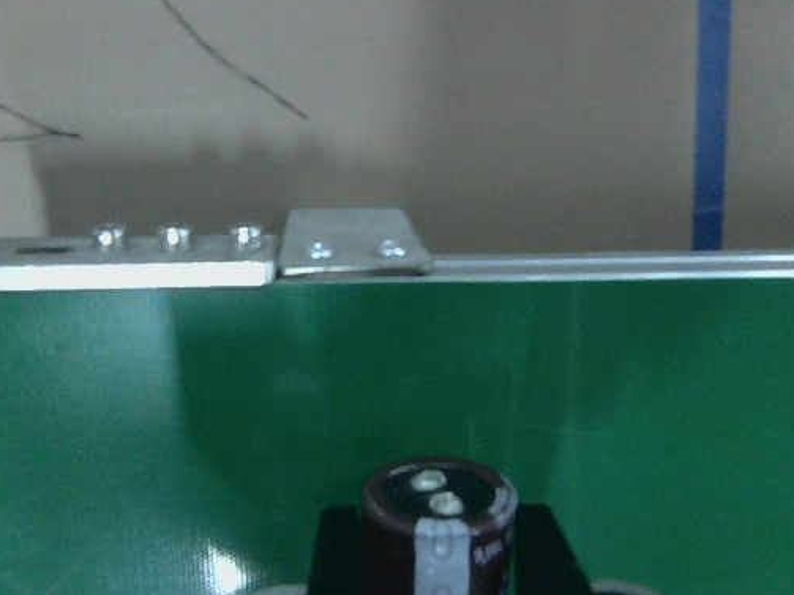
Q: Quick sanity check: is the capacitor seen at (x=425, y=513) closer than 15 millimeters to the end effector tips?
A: No.
